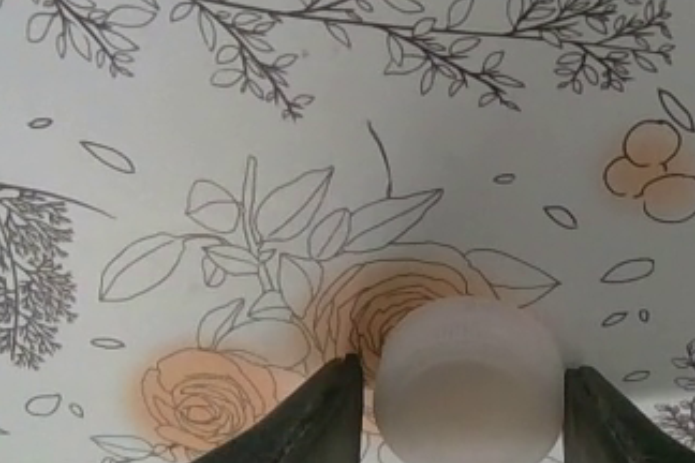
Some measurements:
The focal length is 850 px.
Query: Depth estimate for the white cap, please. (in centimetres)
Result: 13.7 centimetres
